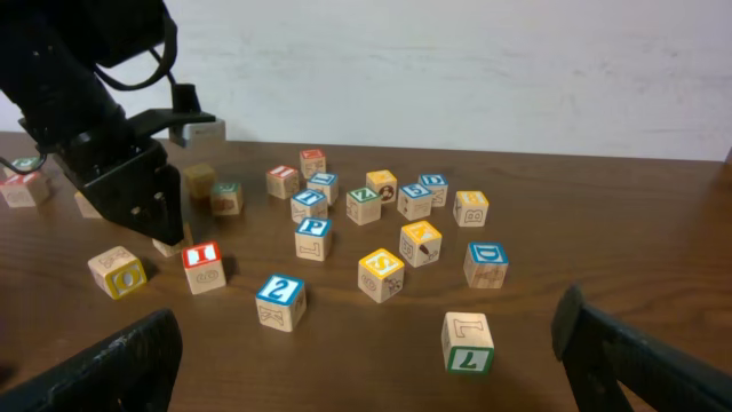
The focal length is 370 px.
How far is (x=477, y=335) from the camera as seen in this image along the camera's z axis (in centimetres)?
25.3

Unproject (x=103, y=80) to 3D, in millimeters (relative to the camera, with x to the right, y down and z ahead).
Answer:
(-210, -100, 298)

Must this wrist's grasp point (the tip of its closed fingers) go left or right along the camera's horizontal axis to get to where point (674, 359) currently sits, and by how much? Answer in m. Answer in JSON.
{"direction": "right", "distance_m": 0.055}

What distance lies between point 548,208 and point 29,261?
56.7 centimetres

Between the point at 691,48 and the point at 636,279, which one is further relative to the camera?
the point at 691,48

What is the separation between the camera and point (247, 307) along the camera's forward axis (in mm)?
315

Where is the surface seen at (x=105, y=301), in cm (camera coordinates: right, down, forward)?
(-22.3, 8.5, 32.0)

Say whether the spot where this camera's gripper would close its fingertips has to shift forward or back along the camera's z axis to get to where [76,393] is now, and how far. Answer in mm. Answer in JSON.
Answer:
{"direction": "back", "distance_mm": 35}

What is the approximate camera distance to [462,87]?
54.8 centimetres

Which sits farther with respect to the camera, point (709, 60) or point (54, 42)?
point (709, 60)

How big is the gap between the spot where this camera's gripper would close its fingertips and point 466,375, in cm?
20.3

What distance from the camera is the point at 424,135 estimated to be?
0.591 m

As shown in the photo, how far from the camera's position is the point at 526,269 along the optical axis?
0.358m

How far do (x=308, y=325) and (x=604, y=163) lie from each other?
0.521 metres

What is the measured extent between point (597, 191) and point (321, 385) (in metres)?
0.437

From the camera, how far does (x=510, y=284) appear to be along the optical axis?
341 mm

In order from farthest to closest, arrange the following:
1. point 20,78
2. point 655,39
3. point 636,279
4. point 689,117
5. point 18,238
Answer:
point 689,117 → point 655,39 → point 18,238 → point 636,279 → point 20,78

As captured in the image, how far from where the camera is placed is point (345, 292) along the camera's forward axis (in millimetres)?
330

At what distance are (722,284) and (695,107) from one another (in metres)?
0.331

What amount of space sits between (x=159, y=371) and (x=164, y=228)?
0.924 feet

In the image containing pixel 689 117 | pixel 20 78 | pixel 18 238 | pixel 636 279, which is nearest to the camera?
pixel 20 78

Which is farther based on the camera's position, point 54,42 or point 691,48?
point 691,48

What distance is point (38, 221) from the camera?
42.1 centimetres

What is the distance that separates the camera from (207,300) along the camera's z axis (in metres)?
0.321

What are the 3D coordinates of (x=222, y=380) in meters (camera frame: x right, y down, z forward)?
(-0.098, 0.123, 0.258)

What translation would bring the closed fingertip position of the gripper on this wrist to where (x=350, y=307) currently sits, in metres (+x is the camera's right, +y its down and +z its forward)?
(-0.010, 0.053, 0.221)

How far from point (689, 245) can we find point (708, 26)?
1.026ft
